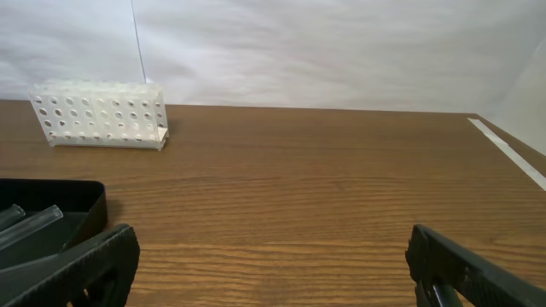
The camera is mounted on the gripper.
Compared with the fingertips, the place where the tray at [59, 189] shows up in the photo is higher.
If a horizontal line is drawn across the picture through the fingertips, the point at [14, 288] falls below it.
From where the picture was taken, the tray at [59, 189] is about 31 centimetres away.
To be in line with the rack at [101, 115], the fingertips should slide 28 centimetres to the left.
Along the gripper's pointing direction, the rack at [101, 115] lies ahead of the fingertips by 30 centimetres.
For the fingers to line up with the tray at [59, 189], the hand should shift 25 centimetres to the left.
